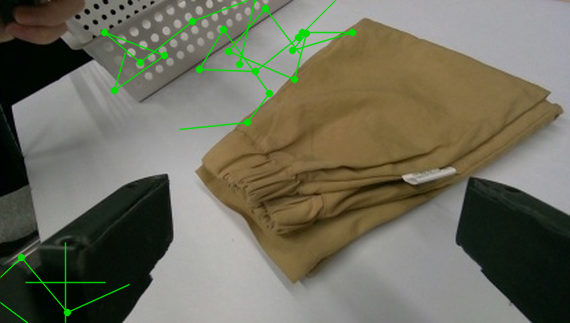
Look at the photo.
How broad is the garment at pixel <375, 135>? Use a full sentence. The true width of the garment at pixel <375, 135> is 219 mm.
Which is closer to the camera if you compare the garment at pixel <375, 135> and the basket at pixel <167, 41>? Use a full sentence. Out of the garment at pixel <375, 135> and the basket at pixel <167, 41>, closest to the camera is the garment.
